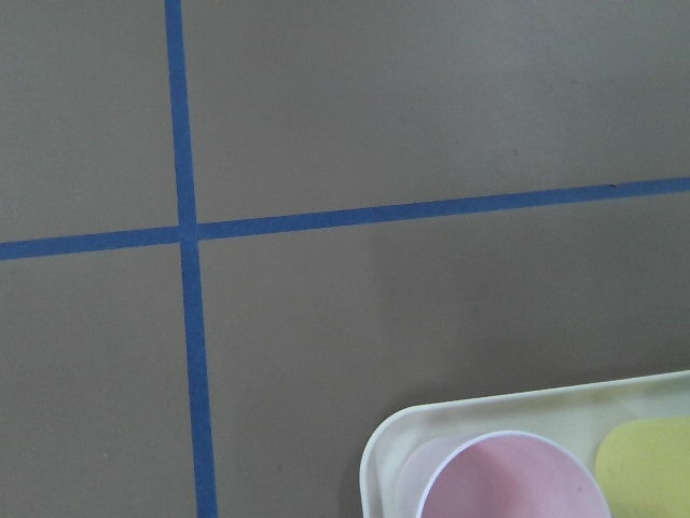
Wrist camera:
The real-world distance between point (x=85, y=321) and point (x=423, y=95) is approximately 0.241 metres.
The real-world distance between point (x=450, y=243) and point (x=659, y=107) is approximately 0.183 metres.
The real-world distance between point (x=221, y=62) and point (x=38, y=103) is approximately 0.110 metres.
The distance from the camera to point (x=59, y=384) comes out to 0.258 metres.
The camera is separated from point (x=221, y=62) by 0.313 metres.
